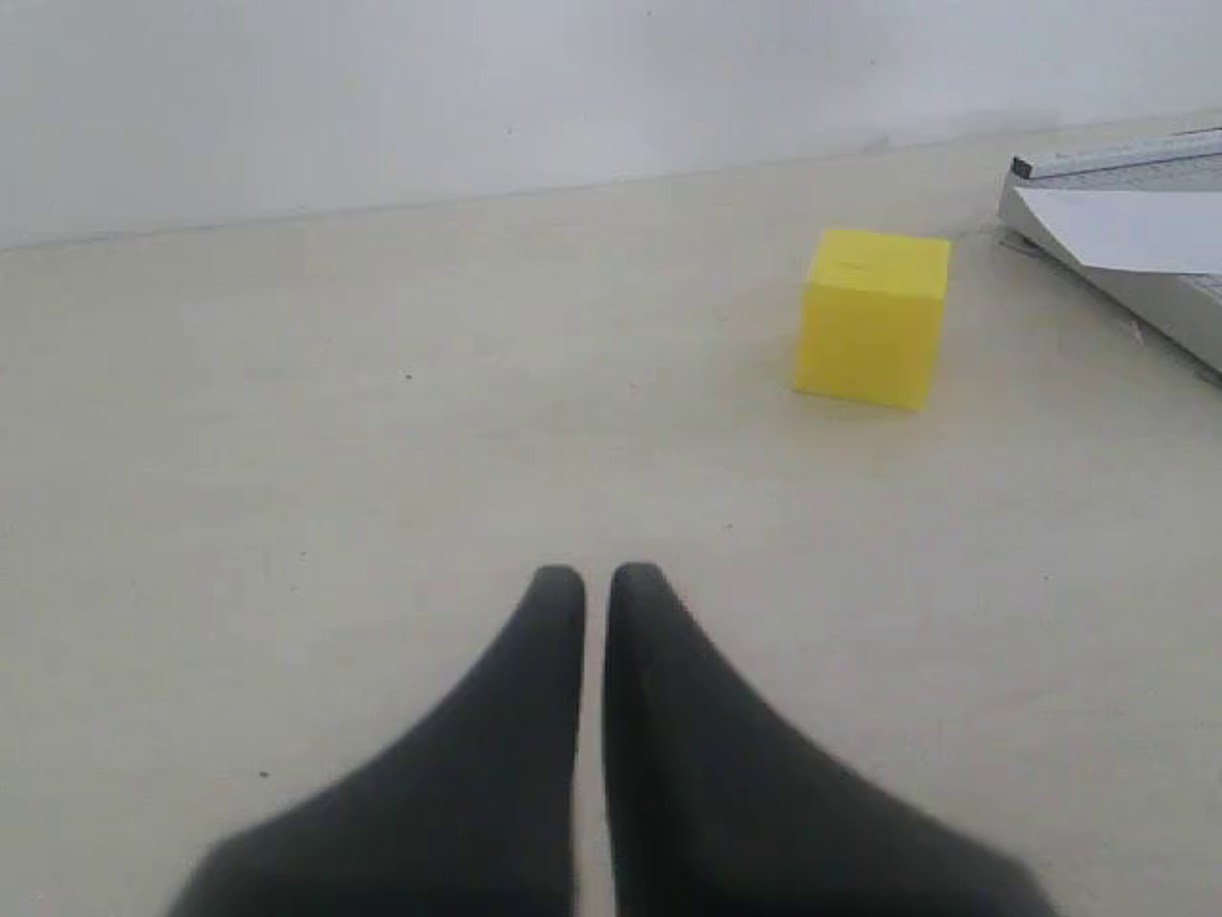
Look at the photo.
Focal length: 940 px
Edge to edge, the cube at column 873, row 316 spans 6 centimetres.
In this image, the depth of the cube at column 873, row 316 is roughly 41 centimetres.
